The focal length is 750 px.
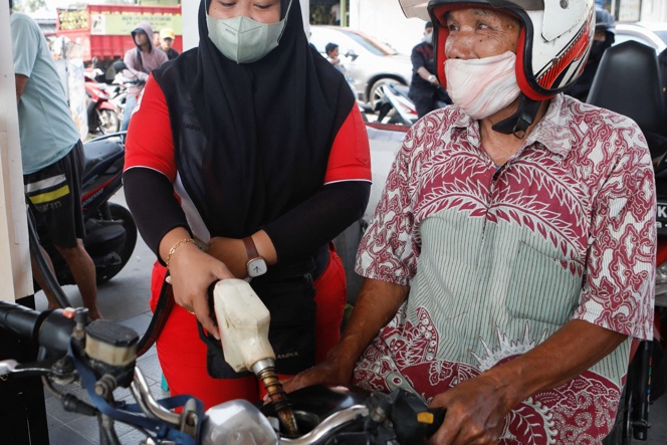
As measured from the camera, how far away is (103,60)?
20.6 m

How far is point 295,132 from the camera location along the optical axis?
1.99 meters

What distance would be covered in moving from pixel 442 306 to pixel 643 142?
514 mm

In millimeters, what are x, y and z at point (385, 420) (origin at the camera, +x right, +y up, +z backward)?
(75, -290, -1114)

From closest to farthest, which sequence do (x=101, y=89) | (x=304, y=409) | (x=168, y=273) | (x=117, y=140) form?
(x=304, y=409) < (x=168, y=273) < (x=117, y=140) < (x=101, y=89)

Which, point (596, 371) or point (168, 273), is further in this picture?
point (168, 273)

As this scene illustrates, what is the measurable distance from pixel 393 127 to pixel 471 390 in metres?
4.44

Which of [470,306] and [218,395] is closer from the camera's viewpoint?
[470,306]

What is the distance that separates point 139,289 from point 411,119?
5665 millimetres

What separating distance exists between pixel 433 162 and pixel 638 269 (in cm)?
46

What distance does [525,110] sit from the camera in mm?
1598

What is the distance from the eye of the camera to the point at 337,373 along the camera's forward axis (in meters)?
1.61

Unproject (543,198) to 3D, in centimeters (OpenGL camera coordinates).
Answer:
(41, 5, -150)

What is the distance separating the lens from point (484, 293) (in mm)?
1566

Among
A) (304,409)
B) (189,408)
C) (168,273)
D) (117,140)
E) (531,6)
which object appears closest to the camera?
(189,408)

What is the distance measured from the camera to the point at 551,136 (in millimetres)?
1536

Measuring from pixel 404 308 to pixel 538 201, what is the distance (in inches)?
16.3

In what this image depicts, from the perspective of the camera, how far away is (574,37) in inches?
62.6

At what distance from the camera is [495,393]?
140 centimetres

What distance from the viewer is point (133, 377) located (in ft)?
3.28

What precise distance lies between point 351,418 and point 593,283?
642mm

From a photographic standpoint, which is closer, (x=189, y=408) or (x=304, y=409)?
(x=189, y=408)

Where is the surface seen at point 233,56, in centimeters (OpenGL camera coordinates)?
(-26, 44, -198)
